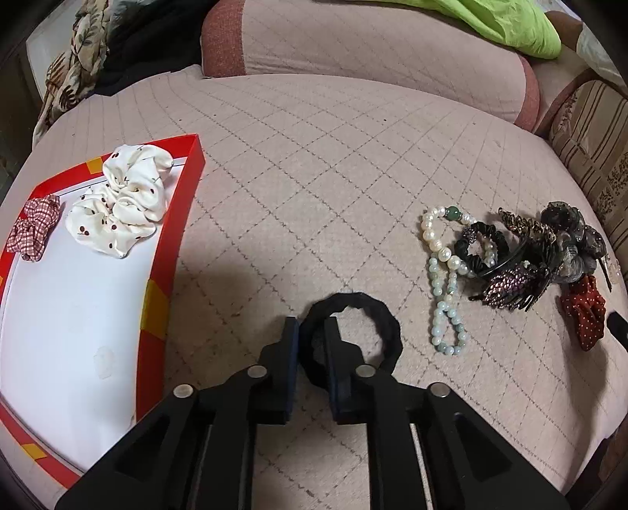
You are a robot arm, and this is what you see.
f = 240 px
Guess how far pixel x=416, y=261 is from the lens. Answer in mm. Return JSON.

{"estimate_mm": 151}

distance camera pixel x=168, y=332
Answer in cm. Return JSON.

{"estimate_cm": 11.7}

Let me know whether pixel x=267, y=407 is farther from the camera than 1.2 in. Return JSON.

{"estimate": true}

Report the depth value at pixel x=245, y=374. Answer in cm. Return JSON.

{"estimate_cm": 7.7}

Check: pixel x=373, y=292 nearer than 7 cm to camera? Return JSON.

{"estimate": false}

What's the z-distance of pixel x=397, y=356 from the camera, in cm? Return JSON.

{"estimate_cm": 11.8}

